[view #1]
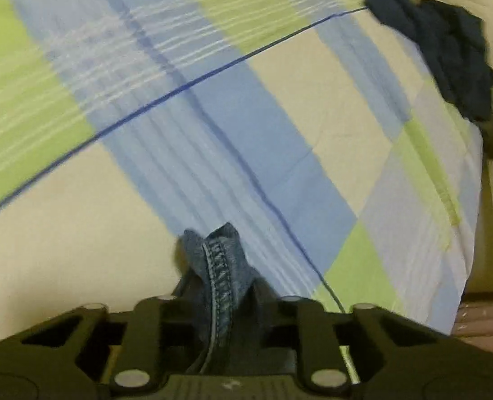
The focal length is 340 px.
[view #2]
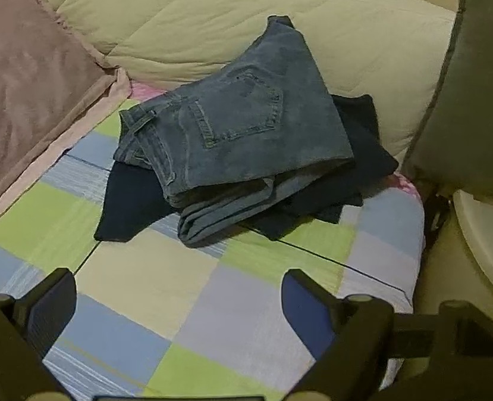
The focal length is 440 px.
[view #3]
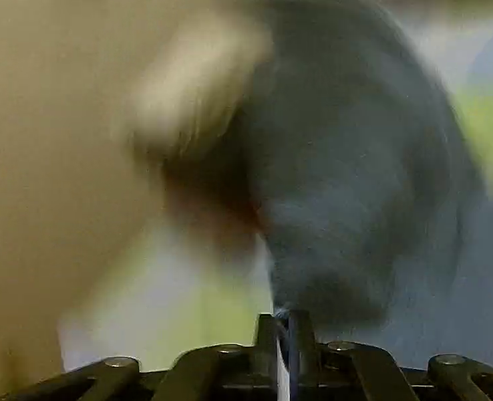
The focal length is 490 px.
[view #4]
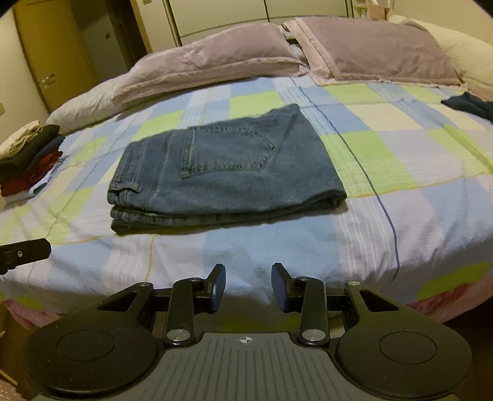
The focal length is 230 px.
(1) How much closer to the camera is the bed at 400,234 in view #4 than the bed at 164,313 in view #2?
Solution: 0.382 metres.
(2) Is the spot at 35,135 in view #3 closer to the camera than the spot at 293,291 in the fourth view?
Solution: No.
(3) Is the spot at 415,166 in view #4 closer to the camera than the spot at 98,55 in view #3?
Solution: Yes.
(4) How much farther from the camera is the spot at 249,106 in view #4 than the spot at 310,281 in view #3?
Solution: 0.373 metres.
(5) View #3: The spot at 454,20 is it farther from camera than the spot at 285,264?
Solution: Yes.
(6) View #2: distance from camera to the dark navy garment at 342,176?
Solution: Around 0.727 metres.
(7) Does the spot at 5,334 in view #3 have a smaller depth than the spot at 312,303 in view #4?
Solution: No.
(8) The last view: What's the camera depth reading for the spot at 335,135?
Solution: Around 0.357 metres.
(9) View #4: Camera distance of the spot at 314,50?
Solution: Around 0.613 metres.
